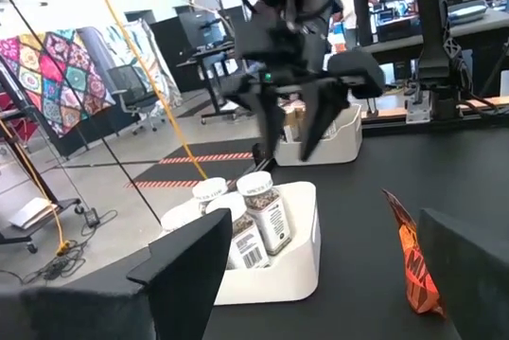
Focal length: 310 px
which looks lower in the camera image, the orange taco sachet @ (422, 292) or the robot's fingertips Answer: The orange taco sachet @ (422, 292)
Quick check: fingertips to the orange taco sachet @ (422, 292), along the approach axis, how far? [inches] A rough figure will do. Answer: Approx. 5 in
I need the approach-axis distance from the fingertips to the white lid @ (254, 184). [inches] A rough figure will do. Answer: Approx. 10 in
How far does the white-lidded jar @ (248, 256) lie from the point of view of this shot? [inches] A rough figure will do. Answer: Approx. 14 in
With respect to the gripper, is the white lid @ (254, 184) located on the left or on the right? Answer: Left
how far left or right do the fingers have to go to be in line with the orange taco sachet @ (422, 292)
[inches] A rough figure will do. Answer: Right 4 in
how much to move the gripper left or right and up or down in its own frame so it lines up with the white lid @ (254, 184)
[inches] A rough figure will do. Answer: Left 3 in, then down 3 in
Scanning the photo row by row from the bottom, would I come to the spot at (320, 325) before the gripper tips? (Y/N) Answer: Y
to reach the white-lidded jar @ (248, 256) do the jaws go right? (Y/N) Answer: N
